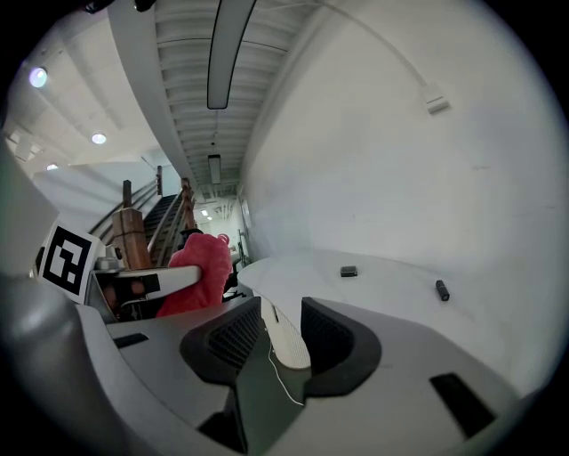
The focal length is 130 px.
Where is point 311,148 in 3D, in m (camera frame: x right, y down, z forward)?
(0.187, -0.567, 0.847)

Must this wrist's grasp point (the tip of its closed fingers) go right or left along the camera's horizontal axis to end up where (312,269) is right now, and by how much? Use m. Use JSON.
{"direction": "right", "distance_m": 0.143}

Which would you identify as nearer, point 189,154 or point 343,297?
point 343,297

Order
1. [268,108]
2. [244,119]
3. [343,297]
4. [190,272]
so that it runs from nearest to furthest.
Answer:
[190,272] < [343,297] < [268,108] < [244,119]

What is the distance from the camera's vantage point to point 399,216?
463 mm

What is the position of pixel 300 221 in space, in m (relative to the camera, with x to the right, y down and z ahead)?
(0.134, -0.072, 1.174)

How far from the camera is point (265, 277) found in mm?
665

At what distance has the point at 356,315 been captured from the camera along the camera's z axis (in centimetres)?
7.0

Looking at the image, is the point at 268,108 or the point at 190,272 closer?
the point at 190,272

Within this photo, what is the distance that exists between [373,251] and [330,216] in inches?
13.45

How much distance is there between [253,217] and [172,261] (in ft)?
8.452

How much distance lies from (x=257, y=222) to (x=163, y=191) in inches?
166.80

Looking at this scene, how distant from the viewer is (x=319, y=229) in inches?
37.74

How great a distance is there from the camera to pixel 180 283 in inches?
5.03

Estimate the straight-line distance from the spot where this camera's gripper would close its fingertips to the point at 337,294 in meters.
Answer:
0.380

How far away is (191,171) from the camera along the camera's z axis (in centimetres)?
242.0

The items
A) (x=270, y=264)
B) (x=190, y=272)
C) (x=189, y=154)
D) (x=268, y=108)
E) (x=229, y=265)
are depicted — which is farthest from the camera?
(x=189, y=154)

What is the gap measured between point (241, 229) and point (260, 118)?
3268mm

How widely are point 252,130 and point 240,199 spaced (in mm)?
2113

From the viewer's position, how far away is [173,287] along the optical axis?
0.119 metres

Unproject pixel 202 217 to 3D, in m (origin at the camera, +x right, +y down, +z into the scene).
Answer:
(-3.122, -0.446, 4.619)

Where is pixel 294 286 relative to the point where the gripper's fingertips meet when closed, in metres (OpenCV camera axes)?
(0.047, 0.176, 0.412)

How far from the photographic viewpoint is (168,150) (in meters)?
1.424

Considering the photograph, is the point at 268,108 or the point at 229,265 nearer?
the point at 229,265

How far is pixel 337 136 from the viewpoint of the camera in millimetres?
639

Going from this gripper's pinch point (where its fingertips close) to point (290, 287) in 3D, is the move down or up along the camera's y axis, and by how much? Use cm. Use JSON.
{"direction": "down", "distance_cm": 17.9}

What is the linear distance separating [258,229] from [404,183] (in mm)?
2286
